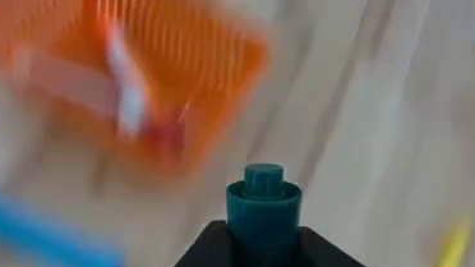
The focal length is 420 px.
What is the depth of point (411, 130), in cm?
33.1
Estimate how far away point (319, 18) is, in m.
0.356
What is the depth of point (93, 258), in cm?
22.3
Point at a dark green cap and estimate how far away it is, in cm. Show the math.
Location: (264, 198)
Endpoints: (229, 227), (298, 227)
Size in the image = 298 - 229 = 69 px
Real size ≈ 1.5 cm
Depth = focal length · real size / size in the image = 420 · 1.5 / 69 = 9.1 cm
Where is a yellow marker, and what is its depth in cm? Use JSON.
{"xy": [457, 244], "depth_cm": 29.2}
